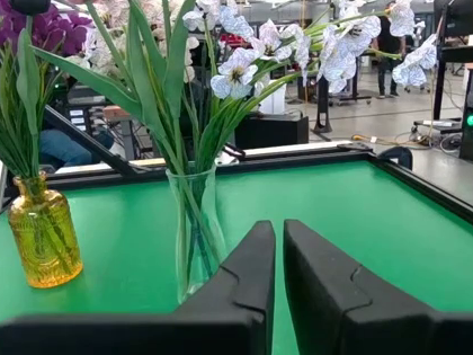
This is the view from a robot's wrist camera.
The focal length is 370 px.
Need to know how long the vase at column 38, row 215 is before moving on.
A) 0.072 metres B) 0.476 metres C) 0.253 metres D) 0.135 metres
Answer: D
depth from camera for the vase at column 38, row 215
A) 0.865 metres B) 1.813 metres C) 3.800 metres D) 0.413 metres
Answer: D
